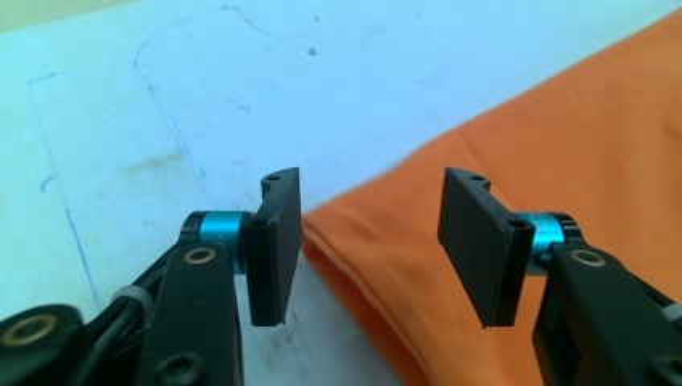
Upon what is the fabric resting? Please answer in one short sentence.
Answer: The fabric is resting on a pale, marked surface.
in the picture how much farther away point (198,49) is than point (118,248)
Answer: about 6.2 cm
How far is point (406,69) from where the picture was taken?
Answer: about 20.9 cm
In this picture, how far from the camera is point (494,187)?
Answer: about 17.1 cm
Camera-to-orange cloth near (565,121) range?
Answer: about 19.4 cm
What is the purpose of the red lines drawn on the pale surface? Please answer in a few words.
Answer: The drawn lines are blue, not red.
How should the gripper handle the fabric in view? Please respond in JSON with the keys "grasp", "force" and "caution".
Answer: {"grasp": "pinch the folded edge near the corner", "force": "gentle", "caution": "lift slowly so that the fabric does not slip or bunch up"}
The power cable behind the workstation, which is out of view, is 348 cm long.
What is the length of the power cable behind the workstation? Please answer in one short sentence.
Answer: The power cable is 348 cm long.
